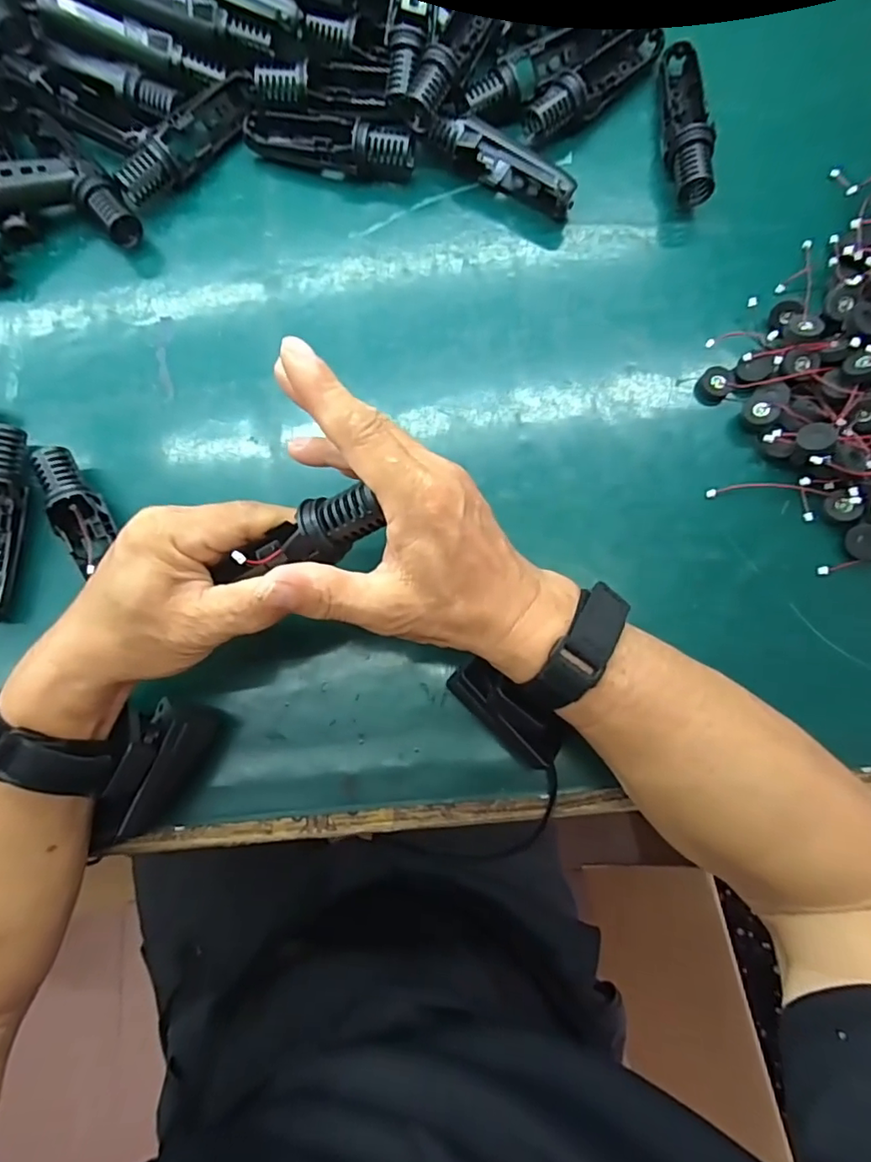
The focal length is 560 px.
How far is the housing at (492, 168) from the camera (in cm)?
38.9
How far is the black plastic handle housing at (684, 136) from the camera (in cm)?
39.1
